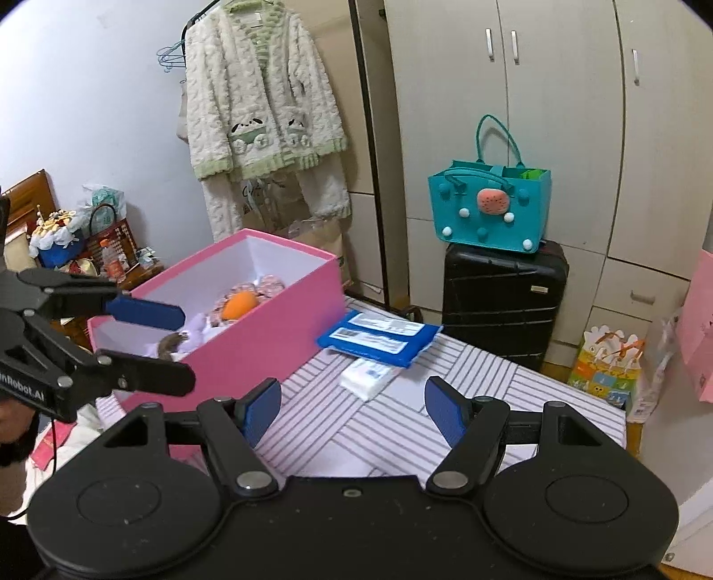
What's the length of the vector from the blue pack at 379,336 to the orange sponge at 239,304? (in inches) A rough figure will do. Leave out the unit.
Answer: 7
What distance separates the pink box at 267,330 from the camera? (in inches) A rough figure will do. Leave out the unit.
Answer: 13
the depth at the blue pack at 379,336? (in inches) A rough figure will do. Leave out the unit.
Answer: 14
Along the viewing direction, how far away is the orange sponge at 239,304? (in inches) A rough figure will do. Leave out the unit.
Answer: 16
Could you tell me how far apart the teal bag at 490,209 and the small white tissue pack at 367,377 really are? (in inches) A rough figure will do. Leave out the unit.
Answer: 23
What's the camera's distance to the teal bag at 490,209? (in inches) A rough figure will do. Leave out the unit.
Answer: 28
